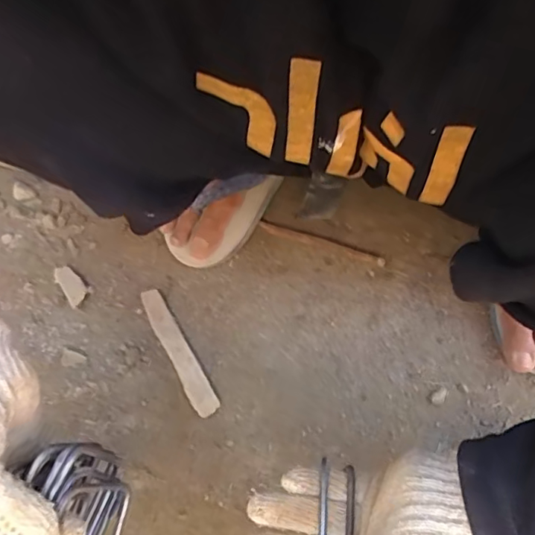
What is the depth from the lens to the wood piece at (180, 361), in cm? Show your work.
Opposite edges: (145, 291), (211, 415)
Physical size across the line of sight ≈ 14.5 cm
Size in the image = sqrt((211 - 145)^2 + (415 - 291)^2) = 140 px
Focal length ≈ 530 px
Depth = focal length * physical size / size in the image = 530 * 14.5 / 140 = 54.9 cm
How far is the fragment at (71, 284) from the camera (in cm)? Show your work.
Opposite edges: (54, 268), (79, 306)
Physical size across the line of sight ≈ 4.9 cm
Size in the image = sqrt((79 - 54)^2 + (306 - 268)^2) = 45 px
Depth = focal length * physical size / size in the image = 530 * 4.9 / 45 = 57.7 cm
